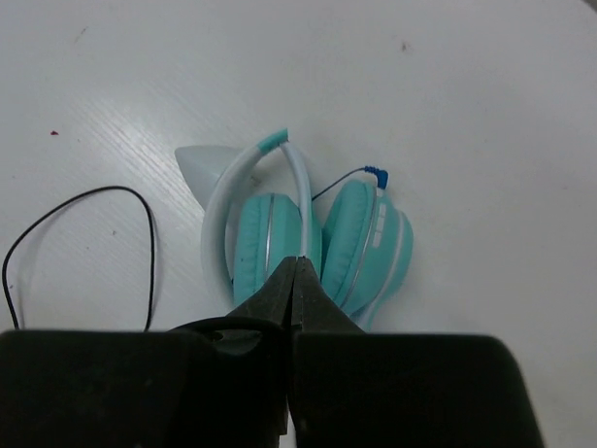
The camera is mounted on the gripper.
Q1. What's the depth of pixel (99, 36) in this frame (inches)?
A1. Estimated at 12.0 in.

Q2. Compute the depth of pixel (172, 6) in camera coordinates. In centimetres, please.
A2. The depth is 30.8 cm.

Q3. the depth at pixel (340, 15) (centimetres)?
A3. Looks like 31.4 cm.

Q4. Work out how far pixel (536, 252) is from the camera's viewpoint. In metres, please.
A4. 0.310 m from the camera.

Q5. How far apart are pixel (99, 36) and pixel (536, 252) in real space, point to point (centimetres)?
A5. Best guess: 39.8 cm.

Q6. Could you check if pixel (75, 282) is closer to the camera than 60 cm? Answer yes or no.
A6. Yes

